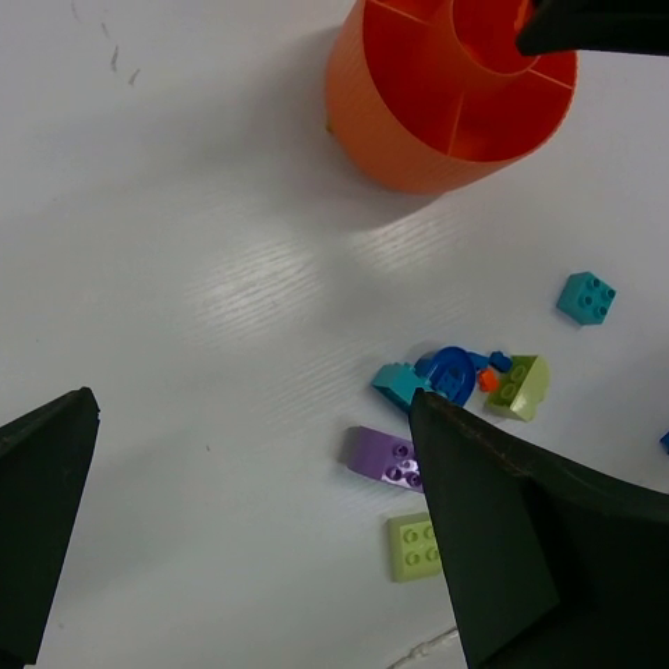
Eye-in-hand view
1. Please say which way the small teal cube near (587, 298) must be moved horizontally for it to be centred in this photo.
Left.
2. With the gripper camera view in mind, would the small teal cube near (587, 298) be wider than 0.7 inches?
Yes.
